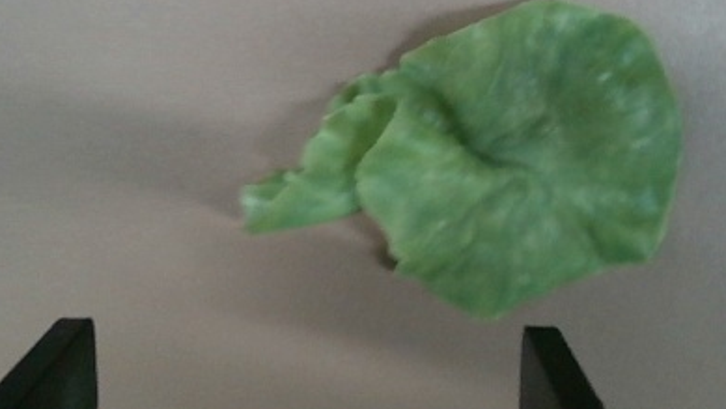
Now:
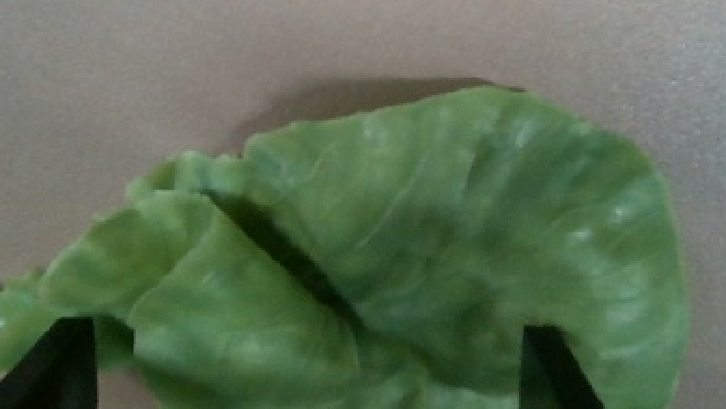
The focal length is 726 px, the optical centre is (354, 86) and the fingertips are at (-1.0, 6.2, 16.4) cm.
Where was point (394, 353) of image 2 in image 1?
[510, 168]
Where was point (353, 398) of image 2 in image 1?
[490, 202]
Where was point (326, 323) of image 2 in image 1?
[468, 156]
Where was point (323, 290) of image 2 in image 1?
[462, 138]
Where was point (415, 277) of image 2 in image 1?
[513, 121]
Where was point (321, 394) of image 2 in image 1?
[472, 202]
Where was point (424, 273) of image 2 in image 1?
[518, 118]
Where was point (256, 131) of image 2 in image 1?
[405, 51]
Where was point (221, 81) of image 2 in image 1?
[375, 26]
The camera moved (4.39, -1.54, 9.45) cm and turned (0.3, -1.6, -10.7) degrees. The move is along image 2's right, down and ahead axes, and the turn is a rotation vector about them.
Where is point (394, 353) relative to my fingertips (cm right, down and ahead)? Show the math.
Same point in image 1: (510, 168)
Lens distortion: small
With the camera's turn undone = (510, 168) rotated by (-0.3, 1.6, 10.7) degrees = (513, 202)
Shift in y = 202 - 353 = -151 px
Pixels from centre = 202 - 86 = 116 px
Depth = (focal length * move down - pixels from centre * move ahead) / shift = (726 * (-1.54) - 116 * 9.45) / (-151) = (-1118.04 - 1096.2) / (-151) = -2214.24 / (-151) = 14.7 cm
Right of the camera = (x - centre x) * depth / focal length = (394 - 354) * 14.7 / 726 = 0.8 cm
Down from the camera = (y - centre y) * depth / focal length = (353 - 86) * 14.7 / 726 = 5.4 cm
Offset = (right, down, depth) - fingertips = (0.8, 5.4, 14.7) - (-1.0, 6.2, 16.4) = (1.8, -0.8, -1.7) cm
Would closing now pinch that exact spot? yes
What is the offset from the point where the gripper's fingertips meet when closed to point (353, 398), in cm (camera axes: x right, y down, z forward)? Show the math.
Same point in image 1: (490, 202)
Lens distortion: small
With the camera's turn undone = (490, 202) rotated by (-0.3, 1.6, 10.7) degrees = (487, 232)
Shift in y = 232 - 398 = -166 px
Pixels from centre = 232 - 86 = 146 px
Depth = (focal length * move down - pixels from centre * move ahead) / shift = (726 * (-1.54) - 146 * 9.45) / (-166) = (-1118.04 - 1379.7) / (-166) = -2497.74 / (-166) = 15.0 cm
Right of the camera = (x - centre x) * depth / focal length = (353 - 354) * 15.0 / 726 = 0.0 cm
Down from the camera = (y - centre y) * depth / focal length = (398 - 86) * 15.0 / 726 = 6.4 cm
Offset = (right, down, depth) - fingertips = (0.0, 6.4, 15.0) - (-1.0, 6.2, 16.4) = (1.0, 0.2, -1.4) cm
Would closing now pinch that exact spot? yes
